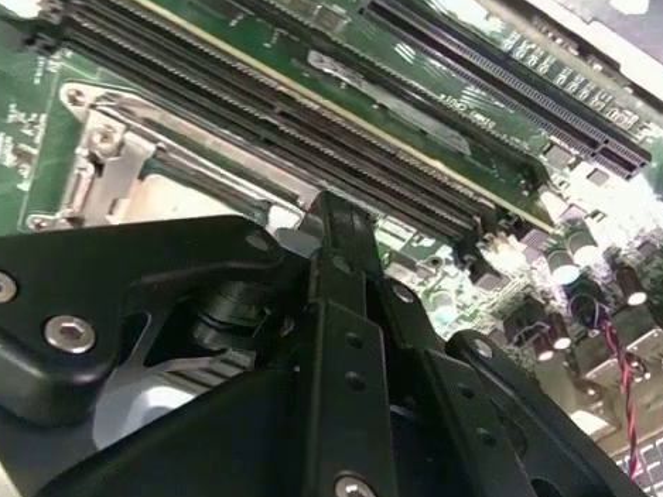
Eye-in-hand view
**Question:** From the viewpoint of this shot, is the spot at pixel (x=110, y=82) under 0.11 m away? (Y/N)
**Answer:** N

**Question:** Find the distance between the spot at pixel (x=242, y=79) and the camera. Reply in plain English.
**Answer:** The spot at pixel (x=242, y=79) appears at a camera distance of 0.156 m.

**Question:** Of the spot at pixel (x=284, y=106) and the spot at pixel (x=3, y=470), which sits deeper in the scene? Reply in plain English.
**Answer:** Seen from the camera, of the spot at pixel (x=284, y=106) and the spot at pixel (x=3, y=470) the further one is the spot at pixel (x=284, y=106).

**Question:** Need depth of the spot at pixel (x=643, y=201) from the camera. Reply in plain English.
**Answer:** From the viewpoint of this photo, the spot at pixel (x=643, y=201) is 0.177 m away.

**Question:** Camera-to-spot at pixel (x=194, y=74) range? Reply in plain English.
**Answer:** The depth at the spot at pixel (x=194, y=74) is 0.155 m.

